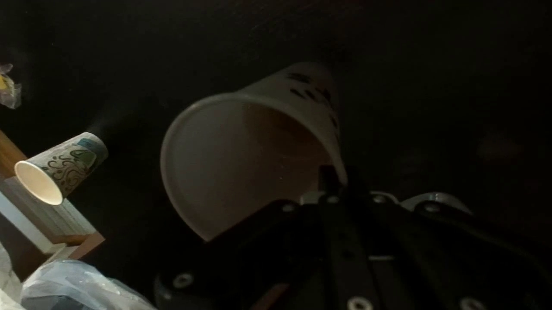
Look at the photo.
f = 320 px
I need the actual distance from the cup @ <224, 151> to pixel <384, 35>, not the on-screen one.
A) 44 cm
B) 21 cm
B
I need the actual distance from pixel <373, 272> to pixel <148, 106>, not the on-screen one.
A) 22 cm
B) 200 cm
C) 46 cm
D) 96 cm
C
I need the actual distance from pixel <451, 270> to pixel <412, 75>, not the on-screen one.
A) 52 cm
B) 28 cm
B
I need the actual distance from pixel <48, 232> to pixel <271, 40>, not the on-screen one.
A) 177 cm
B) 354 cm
B
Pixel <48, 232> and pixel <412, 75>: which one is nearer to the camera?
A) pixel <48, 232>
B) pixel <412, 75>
B
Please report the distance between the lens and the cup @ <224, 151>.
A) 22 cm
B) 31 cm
A
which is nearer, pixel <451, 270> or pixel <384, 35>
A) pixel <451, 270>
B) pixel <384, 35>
A
